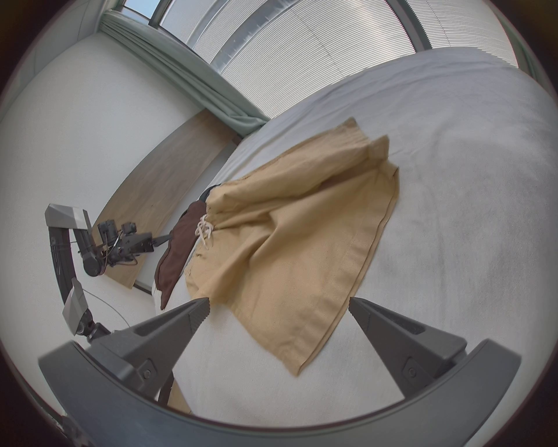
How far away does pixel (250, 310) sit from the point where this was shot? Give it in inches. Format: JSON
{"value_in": 6.8}
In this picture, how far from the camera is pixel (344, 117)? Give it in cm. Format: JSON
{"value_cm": 30.3}
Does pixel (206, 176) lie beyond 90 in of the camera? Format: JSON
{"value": false}
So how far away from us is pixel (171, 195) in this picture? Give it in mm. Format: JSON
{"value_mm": 870}
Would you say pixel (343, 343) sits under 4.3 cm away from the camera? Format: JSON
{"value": false}
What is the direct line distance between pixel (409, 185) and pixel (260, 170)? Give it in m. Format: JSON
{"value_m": 0.374}
